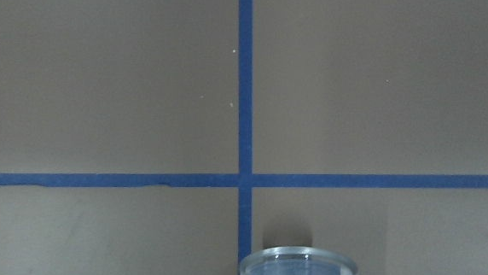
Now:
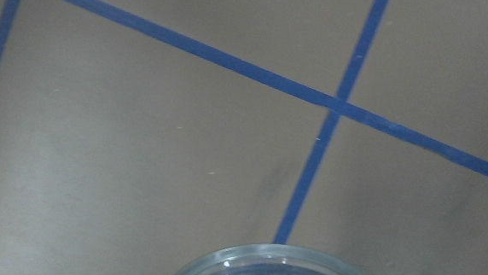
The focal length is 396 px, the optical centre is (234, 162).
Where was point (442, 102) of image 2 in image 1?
[16, 135]
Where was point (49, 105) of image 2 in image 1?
out of view
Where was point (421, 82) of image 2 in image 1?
out of view
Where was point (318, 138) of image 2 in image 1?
out of view
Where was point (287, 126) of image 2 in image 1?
out of view
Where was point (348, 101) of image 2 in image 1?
out of view
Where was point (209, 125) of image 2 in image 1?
out of view
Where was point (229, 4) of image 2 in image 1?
out of view
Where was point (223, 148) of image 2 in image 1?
out of view
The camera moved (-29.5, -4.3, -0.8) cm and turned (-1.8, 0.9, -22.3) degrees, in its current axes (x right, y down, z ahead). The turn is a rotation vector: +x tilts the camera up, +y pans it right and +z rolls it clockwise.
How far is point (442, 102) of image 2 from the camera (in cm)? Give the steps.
Same point in image 1: (16, 135)
Lens distortion: small
Without the rotation = (16, 135) rotated by (1.8, -0.9, 22.3) degrees = (36, 39)
Parallax in x = 36 - 442 = -406 px
Pixels from centre = 36 - 234 = -198 px
Depth = (focal length × move right - pixels from centre × move ahead) / parallax = (396 × (-29.5) - (-198) × (-0.8)) / (-406) = (-11682 - 158.4) / (-406) = -11840.4 / (-406) = 29.2 cm
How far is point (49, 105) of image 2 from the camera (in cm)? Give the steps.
Same point in image 1: out of view, so can't triangulate
Depth ≈ 29.1 cm
